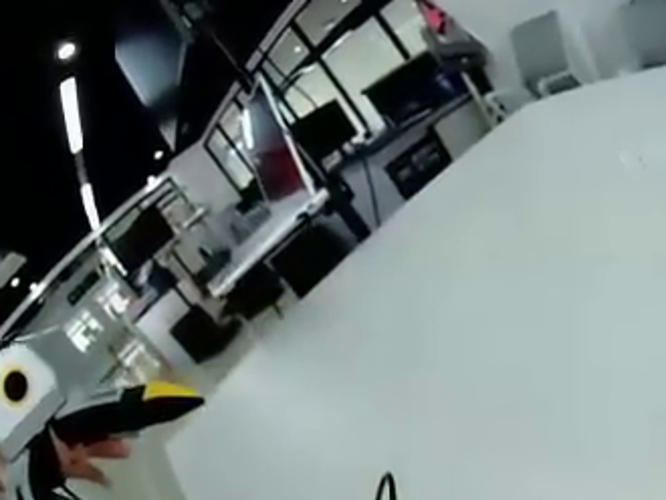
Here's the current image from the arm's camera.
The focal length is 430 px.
depth from camera for the point at 376,202
Round it.
Answer:
7 ft
depth from camera for the point at 291,478
Round it.
Answer:
1 ft
depth from camera for the point at 525,55
Round it.
Answer:
7 ft
depth from camera for the point at 327,67
Round it.
Answer:
13 ft
